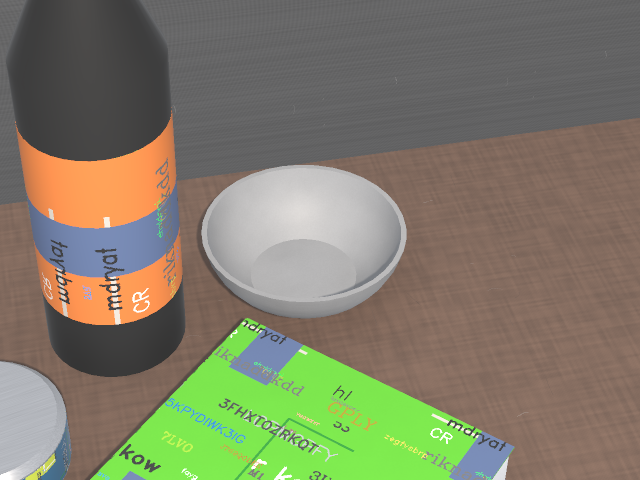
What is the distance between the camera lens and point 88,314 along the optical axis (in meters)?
0.755

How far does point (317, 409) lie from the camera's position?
734 mm

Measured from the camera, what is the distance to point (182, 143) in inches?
45.94

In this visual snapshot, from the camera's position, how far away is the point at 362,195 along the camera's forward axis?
0.853 metres

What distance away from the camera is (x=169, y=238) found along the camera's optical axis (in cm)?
74.8

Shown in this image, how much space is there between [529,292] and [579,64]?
419 millimetres

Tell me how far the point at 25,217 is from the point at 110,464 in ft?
0.742

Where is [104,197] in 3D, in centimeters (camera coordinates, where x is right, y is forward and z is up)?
(-10.4, 70.1, 2.0)

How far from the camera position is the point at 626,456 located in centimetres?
75.1

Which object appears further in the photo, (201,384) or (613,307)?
(613,307)

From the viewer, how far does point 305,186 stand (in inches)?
33.98

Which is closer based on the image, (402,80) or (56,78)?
(56,78)

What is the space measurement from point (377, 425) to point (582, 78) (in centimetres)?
57.5

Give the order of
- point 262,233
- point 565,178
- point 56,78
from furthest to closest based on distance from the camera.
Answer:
point 565,178, point 262,233, point 56,78

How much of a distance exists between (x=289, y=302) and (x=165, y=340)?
71 mm

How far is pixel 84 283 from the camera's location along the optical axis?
740 millimetres

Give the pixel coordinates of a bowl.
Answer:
[303, 239]

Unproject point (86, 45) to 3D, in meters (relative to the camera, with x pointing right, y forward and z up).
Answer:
(-0.105, 0.653, 0.087)
